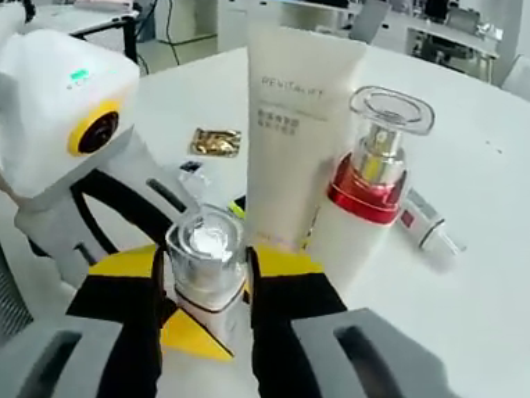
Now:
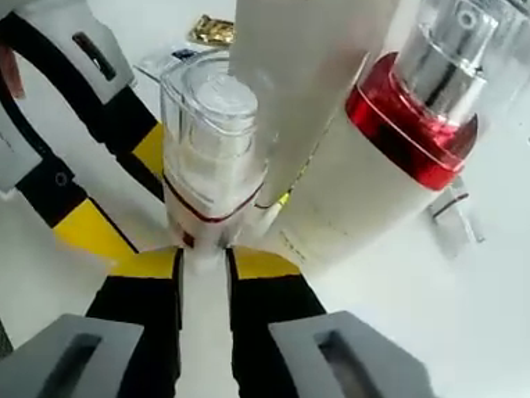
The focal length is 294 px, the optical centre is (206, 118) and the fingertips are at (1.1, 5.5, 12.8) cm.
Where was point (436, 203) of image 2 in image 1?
[415, 234]
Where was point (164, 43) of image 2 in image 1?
[170, 159]
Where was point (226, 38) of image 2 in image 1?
[221, 146]
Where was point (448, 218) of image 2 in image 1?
[432, 242]
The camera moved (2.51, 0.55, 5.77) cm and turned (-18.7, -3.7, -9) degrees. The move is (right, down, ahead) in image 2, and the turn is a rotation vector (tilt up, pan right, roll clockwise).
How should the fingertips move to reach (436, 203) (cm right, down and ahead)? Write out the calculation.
Match in image 1: (415, 234)
Lens distortion: too large to triangulate
Depth ≈ 16.8 cm
Right of the camera ≈ 17.7 cm
Down from the camera ≈ 6.6 cm
From the fingertips = (right, down, depth) − fingertips = (17.7, 6.6, 16.8) − (1.1, 5.5, 12.8) = (16.6, 1.1, 4.0) cm
Between the fingers? no
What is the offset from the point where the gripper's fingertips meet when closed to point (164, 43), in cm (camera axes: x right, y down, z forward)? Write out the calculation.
Match in image 1: (170, 159)
Lens distortion: small
Without the rotation = (170, 159) rotated by (18.7, 3.7, 9) degrees = (191, 58)
Shift in x = 191 − 164 = 27 px
Pixels from centre = 191 − 206 = -15 px
Depth = (focal length × move right − pixels from centre × move ahead) / shift = (294 × 2.51 − (-15) × 5.77) / 27 = (737.94 − (-86.55)) / 27 = 824.49 / 27 = 30.5 cm
Right of the camera ≈ -4.5 cm
Down from the camera ≈ -8.0 cm
From the fingertips = (right, down, depth) − fingertips = (-4.5, -8.0, 30.5) − (1.1, 5.5, 12.8) = (-5.6, -13.5, 17.7) cm
Between the fingers? no
